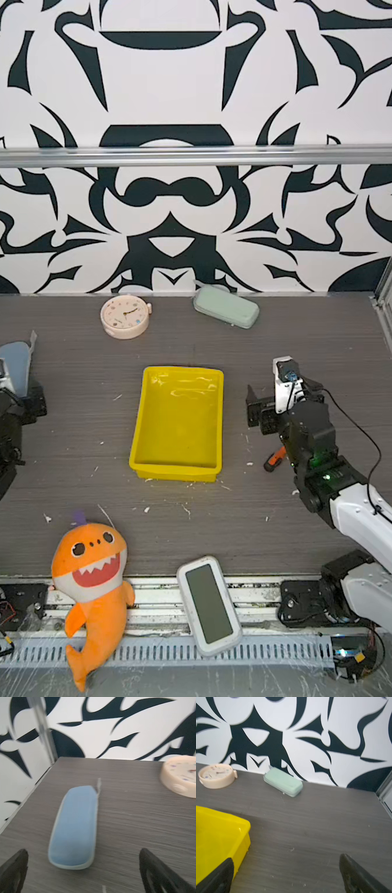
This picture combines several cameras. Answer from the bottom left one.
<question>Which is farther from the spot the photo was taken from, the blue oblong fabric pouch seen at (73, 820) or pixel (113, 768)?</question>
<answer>pixel (113, 768)</answer>
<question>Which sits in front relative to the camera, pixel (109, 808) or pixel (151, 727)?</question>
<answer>pixel (109, 808)</answer>
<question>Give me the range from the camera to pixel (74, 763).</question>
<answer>about 0.45 meters</answer>
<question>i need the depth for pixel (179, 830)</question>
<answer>about 0.26 meters</answer>
